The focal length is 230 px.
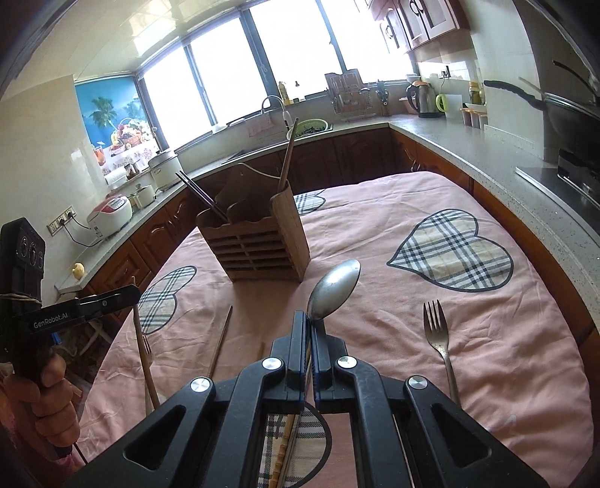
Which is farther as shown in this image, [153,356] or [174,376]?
[153,356]

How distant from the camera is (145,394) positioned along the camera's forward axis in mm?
244

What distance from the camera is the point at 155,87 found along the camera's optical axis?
1.552 metres

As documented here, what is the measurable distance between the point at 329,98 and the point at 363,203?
5.110 feet

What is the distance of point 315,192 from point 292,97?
1500 millimetres

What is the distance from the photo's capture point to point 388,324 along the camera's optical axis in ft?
0.816

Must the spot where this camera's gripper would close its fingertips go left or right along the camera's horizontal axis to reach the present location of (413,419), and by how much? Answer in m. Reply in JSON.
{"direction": "right", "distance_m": 0.032}

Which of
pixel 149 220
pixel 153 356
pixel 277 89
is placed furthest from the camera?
pixel 277 89

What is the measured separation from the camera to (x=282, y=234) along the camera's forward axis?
1.019 ft

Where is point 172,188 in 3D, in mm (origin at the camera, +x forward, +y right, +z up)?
(1502, -1011, 526)

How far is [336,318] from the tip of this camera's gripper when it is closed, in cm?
16.2

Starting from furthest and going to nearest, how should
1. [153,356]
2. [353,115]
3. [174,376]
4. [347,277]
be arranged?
[353,115], [153,356], [174,376], [347,277]

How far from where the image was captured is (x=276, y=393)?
0.226 ft

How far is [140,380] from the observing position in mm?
267

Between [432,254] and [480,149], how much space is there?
493mm

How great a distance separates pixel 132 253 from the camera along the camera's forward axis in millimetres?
981

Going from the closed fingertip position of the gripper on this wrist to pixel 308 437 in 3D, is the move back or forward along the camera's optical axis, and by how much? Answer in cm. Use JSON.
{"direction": "forward", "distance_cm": 4.3}

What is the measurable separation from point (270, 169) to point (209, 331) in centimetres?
130.6

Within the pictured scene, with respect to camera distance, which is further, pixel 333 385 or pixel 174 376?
pixel 174 376

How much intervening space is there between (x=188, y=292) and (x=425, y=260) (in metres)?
0.429

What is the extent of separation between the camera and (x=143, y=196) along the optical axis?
1.267 meters

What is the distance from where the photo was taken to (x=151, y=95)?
1.609 m

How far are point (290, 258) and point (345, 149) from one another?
3.988 ft

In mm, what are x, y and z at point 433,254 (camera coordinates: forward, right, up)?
(310, 195, 4)

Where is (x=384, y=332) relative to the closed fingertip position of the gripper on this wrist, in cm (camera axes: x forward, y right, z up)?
(11.3, 9.0, -5.0)

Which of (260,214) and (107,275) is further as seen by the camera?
(107,275)

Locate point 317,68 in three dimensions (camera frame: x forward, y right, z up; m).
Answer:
(1.515, 0.110, 1.639)
